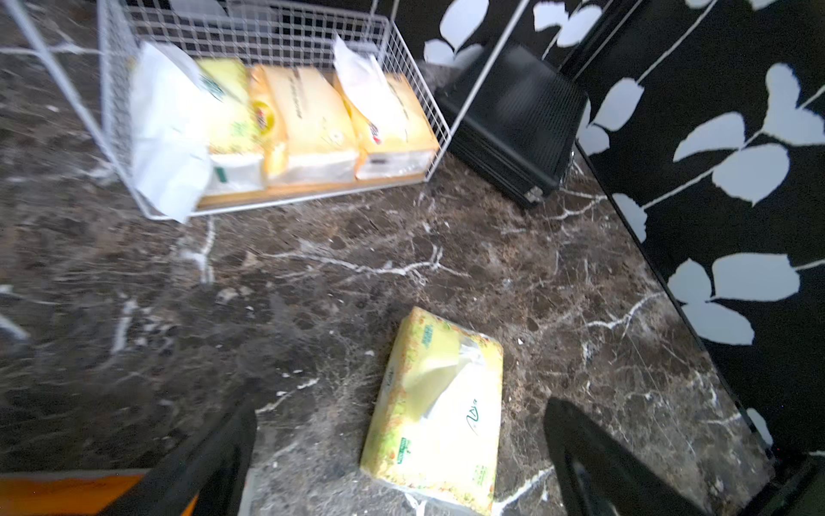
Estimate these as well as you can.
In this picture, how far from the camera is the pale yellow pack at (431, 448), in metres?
0.208
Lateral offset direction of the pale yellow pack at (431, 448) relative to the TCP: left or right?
right
